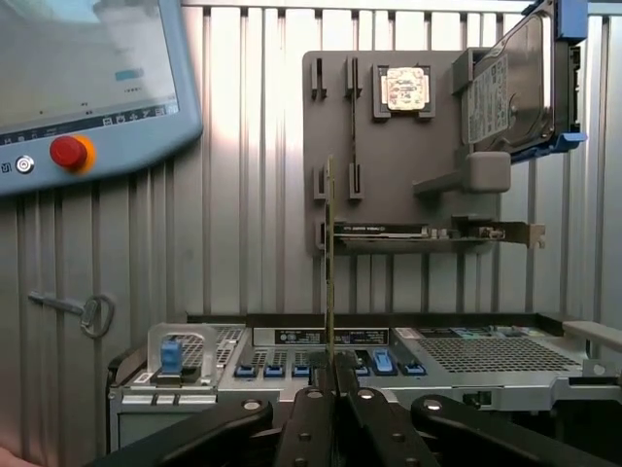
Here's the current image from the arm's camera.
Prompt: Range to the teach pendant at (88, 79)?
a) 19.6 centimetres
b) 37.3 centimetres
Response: b)

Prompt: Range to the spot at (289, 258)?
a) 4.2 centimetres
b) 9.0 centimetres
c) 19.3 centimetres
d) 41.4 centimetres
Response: d)

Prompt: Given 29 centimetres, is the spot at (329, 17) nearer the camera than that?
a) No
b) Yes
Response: a)

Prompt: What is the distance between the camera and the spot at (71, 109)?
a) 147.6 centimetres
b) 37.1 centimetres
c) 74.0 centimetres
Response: b)

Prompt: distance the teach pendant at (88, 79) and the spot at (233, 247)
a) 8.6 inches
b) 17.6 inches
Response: a)

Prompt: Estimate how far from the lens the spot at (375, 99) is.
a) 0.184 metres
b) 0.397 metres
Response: b)

